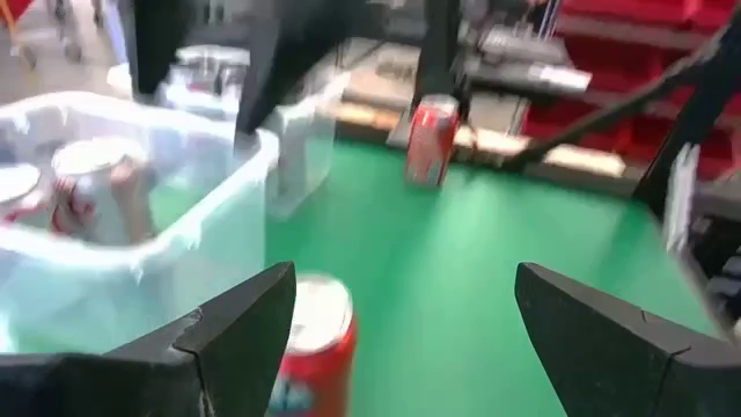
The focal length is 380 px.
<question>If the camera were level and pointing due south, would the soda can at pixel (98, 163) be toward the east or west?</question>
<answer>east</answer>
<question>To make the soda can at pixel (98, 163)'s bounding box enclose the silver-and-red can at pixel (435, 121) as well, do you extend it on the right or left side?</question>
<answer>right</answer>
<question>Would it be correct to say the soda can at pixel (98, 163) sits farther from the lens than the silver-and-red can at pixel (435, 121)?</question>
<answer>no</answer>
